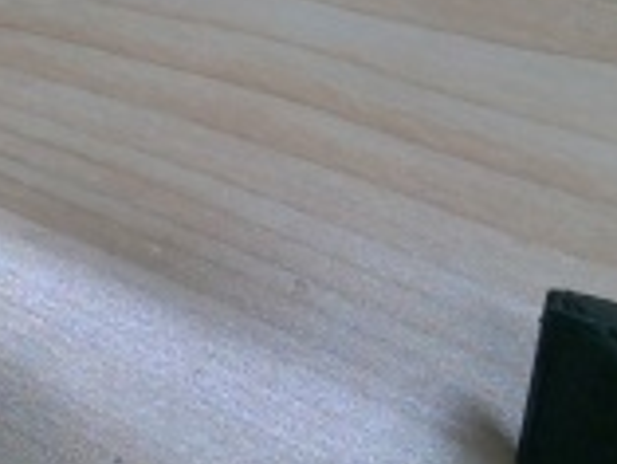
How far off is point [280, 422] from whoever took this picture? Point [280, 422] sits about 0.106 m away.
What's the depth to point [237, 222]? Roughly 0.121 m from the viewpoint.
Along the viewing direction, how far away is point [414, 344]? Close to 0.115 m.
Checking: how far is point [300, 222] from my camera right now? I'd say 0.123 m.
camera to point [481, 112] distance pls Somewhere near 0.139 m.
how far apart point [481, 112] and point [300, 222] About 0.036 m apart.
